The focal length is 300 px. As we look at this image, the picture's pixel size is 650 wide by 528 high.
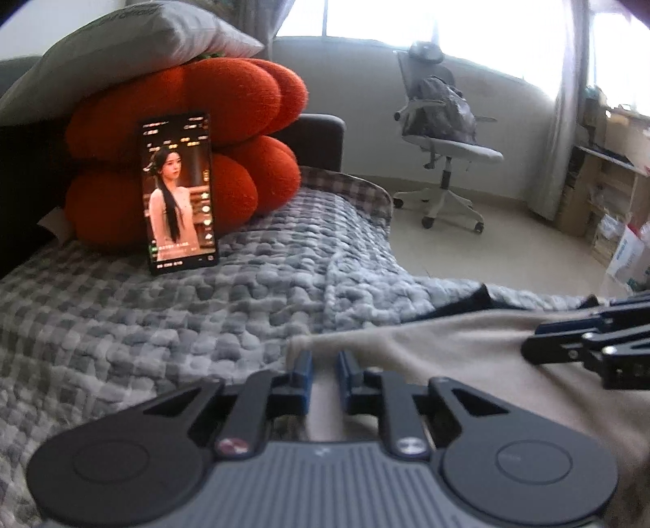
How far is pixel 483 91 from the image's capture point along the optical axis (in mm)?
1630

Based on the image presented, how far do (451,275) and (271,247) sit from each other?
3.164ft

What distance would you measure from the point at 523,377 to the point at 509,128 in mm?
2416

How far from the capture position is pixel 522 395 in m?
0.131

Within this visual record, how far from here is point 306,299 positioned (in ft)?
0.774

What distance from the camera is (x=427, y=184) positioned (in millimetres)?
2027

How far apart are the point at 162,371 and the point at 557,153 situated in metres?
2.582

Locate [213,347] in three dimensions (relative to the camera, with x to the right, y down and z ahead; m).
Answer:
(-0.074, 0.041, 0.197)

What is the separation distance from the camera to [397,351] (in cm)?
15.7

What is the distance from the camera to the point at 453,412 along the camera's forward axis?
0.229ft

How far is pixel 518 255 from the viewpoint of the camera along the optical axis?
1321 millimetres

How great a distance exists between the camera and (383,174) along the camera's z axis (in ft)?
6.642

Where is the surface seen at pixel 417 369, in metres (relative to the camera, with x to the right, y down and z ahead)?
(0.050, 0.043, 0.148)

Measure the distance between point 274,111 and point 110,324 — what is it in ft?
0.989

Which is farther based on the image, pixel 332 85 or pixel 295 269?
pixel 332 85

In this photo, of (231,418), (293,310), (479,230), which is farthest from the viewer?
(479,230)

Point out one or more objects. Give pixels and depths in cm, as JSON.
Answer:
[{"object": "beige garment", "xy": [467, 349], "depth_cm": 15.8}, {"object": "grey checked blanket", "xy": [163, 325], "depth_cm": 20.8}]

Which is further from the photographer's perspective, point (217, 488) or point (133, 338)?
point (133, 338)
